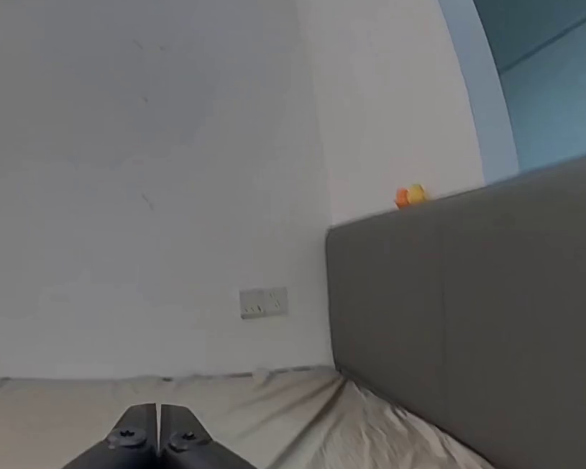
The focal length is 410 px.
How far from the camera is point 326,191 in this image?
1564 mm

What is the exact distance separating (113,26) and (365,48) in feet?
3.243

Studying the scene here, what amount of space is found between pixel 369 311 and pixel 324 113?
0.763 metres

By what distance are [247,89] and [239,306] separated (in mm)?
819

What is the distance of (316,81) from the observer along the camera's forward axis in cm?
155.4

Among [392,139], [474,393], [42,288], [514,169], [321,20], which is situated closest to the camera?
[474,393]

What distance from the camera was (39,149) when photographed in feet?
4.182

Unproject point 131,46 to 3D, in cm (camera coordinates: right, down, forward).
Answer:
(-58.8, -75.0, 140.4)

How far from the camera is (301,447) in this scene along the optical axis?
2.685ft

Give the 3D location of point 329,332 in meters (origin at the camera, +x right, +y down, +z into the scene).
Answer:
(0.148, 0.363, 1.530)

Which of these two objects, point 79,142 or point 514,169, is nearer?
point 514,169

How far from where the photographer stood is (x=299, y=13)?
157.9cm

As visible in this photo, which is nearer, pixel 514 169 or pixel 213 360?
pixel 514 169

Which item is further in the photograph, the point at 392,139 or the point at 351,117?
the point at 351,117

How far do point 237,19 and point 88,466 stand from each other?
5.721 ft

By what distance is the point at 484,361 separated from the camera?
0.686 m

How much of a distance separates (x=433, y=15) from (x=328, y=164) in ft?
2.591

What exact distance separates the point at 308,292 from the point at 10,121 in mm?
1315

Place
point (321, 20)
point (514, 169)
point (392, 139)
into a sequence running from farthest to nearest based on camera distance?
point (321, 20)
point (392, 139)
point (514, 169)

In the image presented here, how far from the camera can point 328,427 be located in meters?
0.924

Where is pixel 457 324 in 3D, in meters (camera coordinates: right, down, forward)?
(0.330, 0.167, 0.768)

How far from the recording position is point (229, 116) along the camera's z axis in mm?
1488

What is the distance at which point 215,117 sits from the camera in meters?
1.472
